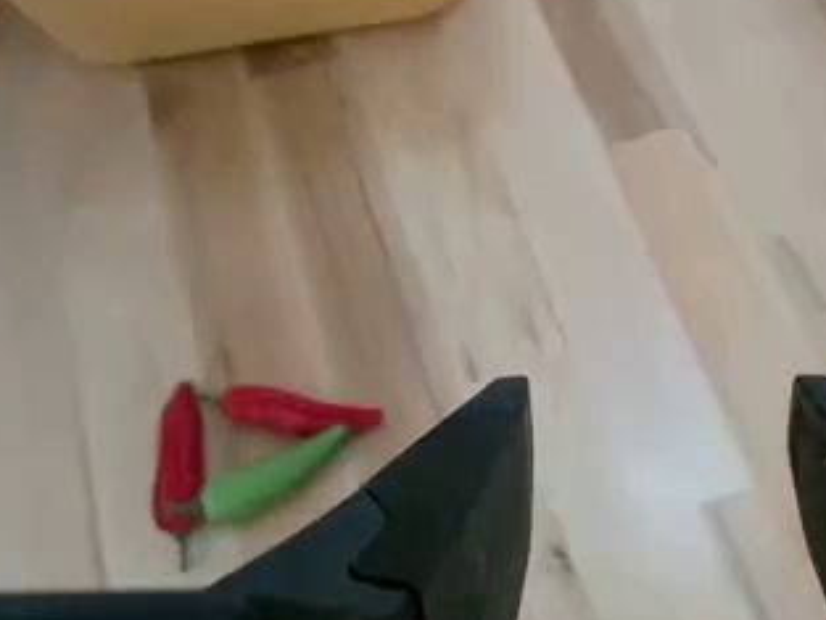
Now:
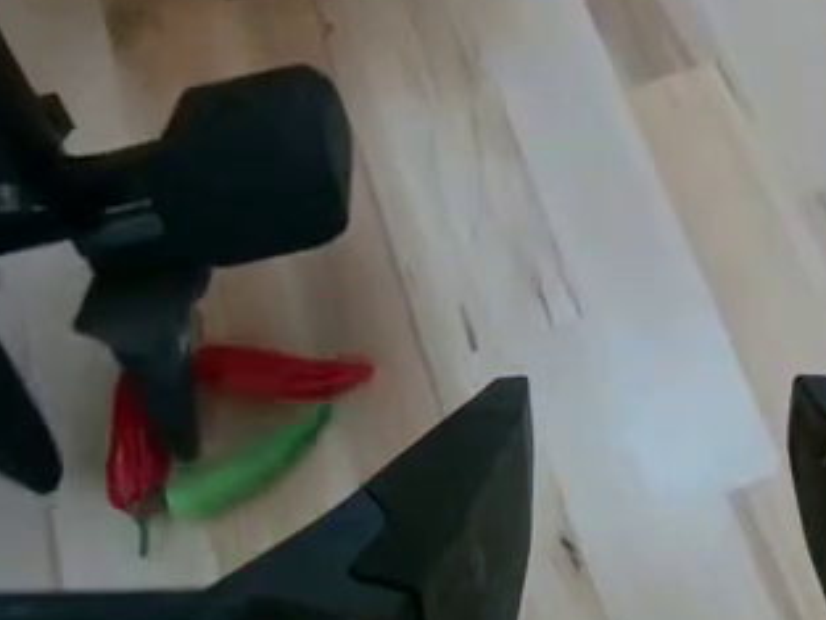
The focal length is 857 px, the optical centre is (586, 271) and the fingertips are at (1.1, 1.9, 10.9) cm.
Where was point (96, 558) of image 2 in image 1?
[139, 568]
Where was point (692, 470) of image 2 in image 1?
[670, 485]
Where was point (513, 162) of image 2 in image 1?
[505, 212]
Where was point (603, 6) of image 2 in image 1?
[584, 76]
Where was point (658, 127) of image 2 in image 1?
[635, 180]
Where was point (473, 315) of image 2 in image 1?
[472, 350]
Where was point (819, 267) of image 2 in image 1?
[781, 301]
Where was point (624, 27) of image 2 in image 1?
[603, 94]
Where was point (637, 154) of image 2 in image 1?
[616, 204]
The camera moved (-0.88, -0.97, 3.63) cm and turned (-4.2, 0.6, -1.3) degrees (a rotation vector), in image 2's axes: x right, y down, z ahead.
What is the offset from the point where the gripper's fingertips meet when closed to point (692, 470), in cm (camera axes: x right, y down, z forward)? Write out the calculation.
In image 1: (670, 485)
Lens distortion: small
Corrected for the turn = (670, 485) rotated by (4.2, -0.6, 1.3) degrees = (656, 421)
Parallax in y = 421 - 470 = -49 px
Pixels from centre = 421 - 271 = 150 px
Depth = (focal length * move down - pixels from centre * move ahead) / parallax = (857 * (-0.97) - 150 * 3.63) / (-49) = (-831.29 - 544.5) / (-49) = -1375.79 / (-49) = 28.1 cm
Right of the camera = (x - centre x) * depth / focal length = (692 - 586) * 28.1 / 857 = 3.5 cm
Down from the camera = (y - centre y) * depth / focal length = (470 - 271) * 28.1 / 857 = 6.5 cm
From the fingertips = (right, down, depth) - fingertips = (3.5, 6.5, 28.1) - (1.1, 1.9, 10.9) = (2.4, 4.6, 17.2) cm
Would closing now pinch that exact spot? no
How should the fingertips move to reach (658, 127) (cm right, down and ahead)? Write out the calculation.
In image 1: (635, 180)
Lens distortion: small
Corrected for the turn = (635, 180) rotated by (4.2, -0.6, 1.3) degrees = (629, 117)
Parallax in x = 629 - 658 = -29 px
Pixels from centre = 629 - 586 = 43 px
Depth = (focal length * move right - pixels from centre * move ahead) / parallax = (857 * (-0.88) - 43 * 3.63) / (-29) = (-754.16 - 156.09) / (-29) = -910.25 / (-29) = 31.4 cm
Right of the camera = (x - centre x) * depth / focal length = (658 - 586) * 31.4 / 857 = 2.6 cm
Down from the camera = (y - centre y) * depth / focal length = (127 - 271) * 31.4 / 857 = -5.3 cm
From the fingertips = (right, down, depth) - fingertips = (2.6, -5.3, 31.4) - (1.1, 1.9, 10.9) = (1.5, -7.2, 20.5) cm
Would closing now pinch that exact spot? no
